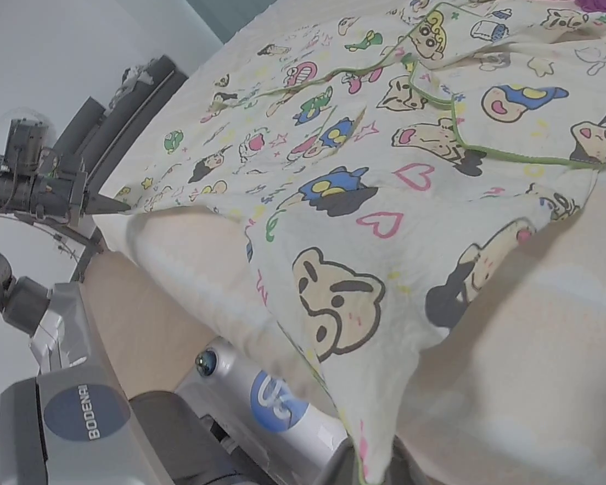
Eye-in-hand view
Do you think the spot at pixel (284, 117) or the spot at pixel (562, 399) is closer to the camera?
Answer: The spot at pixel (562, 399) is closer to the camera.
Does the camera see the spot at pixel (256, 82) at a greater distance than the spot at pixel (571, 405)?
Answer: Yes.
Between the spot at pixel (562, 399) and the spot at pixel (359, 130), how far is it? Roughly is fine.
Answer: It's about 22 cm.
Quick one: depth of the spot at pixel (557, 96)? Roughly is fine.
Answer: The spot at pixel (557, 96) sits about 13 cm away.
